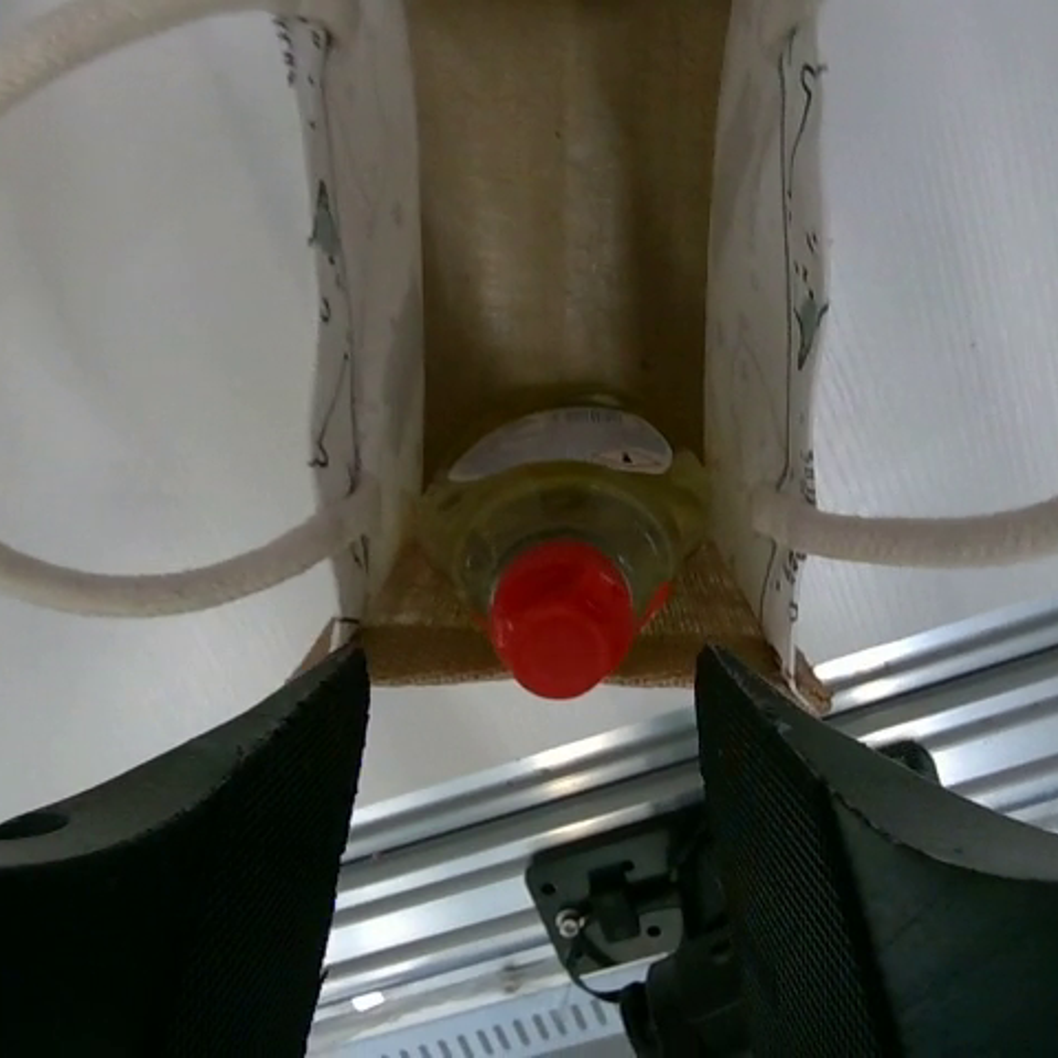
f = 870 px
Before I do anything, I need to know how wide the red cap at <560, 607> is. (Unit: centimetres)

3.1cm

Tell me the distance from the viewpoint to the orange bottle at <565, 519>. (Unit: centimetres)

21.1cm

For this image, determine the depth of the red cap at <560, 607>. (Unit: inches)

7.0in

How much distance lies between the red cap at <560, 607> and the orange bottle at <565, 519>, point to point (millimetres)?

39mm

